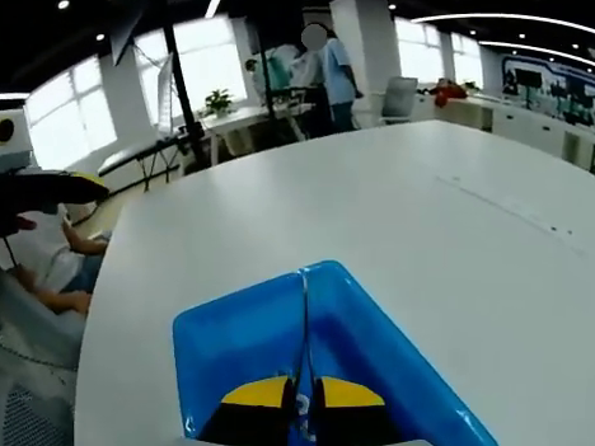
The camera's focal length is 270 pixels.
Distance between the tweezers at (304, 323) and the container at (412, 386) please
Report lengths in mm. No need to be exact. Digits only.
94
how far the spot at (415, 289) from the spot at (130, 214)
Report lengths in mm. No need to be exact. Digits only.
559
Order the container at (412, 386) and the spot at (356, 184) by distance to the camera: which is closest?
container at (412, 386)
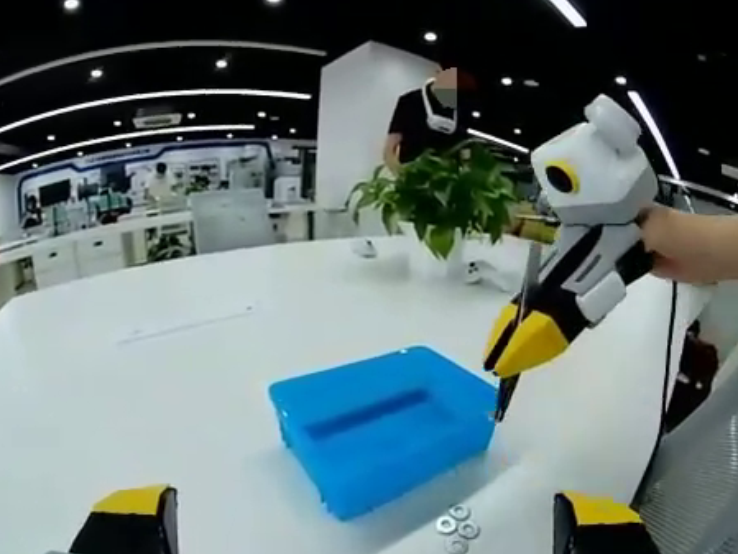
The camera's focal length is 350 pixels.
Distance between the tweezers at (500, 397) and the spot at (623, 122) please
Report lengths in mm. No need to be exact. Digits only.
196
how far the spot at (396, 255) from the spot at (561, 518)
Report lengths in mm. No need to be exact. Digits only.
958
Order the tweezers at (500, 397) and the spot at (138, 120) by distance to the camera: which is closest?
tweezers at (500, 397)
